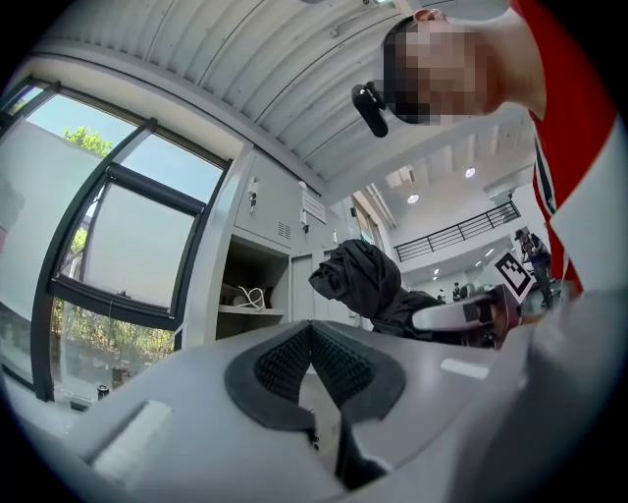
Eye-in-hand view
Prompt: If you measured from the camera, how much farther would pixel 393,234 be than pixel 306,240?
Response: 5557 millimetres

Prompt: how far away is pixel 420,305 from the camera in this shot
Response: 146 millimetres

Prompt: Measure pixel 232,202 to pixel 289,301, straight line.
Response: 393 millimetres

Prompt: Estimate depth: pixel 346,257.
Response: 184 millimetres

